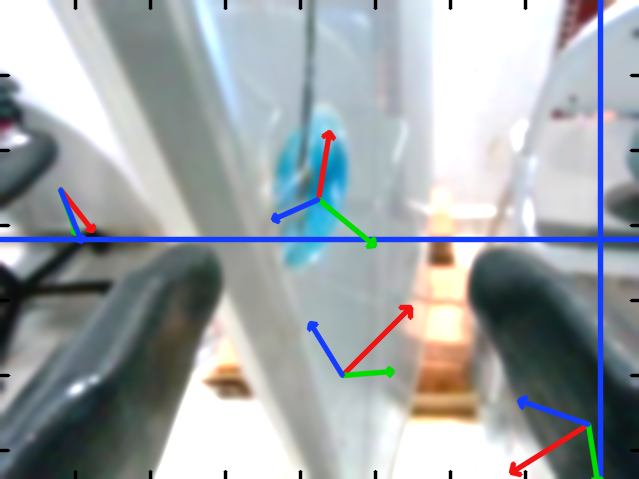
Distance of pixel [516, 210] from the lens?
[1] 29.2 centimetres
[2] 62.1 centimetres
[2]
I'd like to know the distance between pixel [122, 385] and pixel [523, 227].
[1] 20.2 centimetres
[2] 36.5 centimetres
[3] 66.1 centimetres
[3]
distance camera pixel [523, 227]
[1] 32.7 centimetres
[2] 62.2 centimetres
[2]
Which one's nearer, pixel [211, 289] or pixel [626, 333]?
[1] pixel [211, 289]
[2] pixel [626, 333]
[2]
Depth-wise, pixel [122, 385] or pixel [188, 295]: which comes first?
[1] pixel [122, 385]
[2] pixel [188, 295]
[1]
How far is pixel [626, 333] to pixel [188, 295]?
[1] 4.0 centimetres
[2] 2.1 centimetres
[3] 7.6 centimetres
[3]
